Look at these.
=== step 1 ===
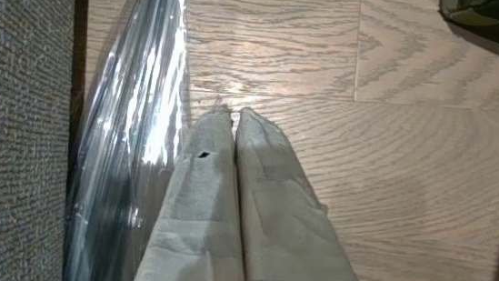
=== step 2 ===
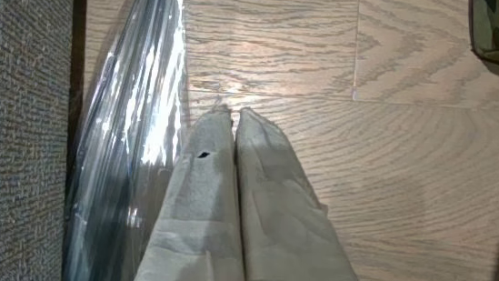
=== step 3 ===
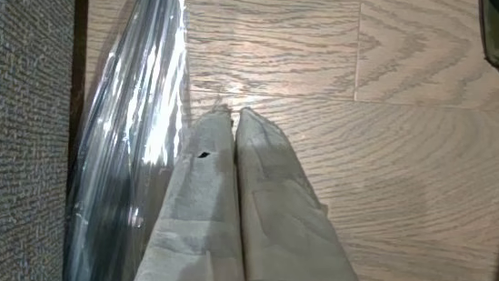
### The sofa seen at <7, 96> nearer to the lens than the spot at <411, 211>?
Yes.

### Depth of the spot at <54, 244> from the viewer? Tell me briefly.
I'd say 40.7 centimetres.

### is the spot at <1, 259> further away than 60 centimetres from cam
No.

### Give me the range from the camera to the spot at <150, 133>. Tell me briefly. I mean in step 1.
Estimated at 52.3 centimetres.

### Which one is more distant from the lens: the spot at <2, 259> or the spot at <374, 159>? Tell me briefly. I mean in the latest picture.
The spot at <374, 159> is deeper.

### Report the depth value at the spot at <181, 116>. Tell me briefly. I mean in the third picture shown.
54.8 centimetres or so.

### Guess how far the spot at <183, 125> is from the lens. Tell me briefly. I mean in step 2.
Depth: 55.6 centimetres.

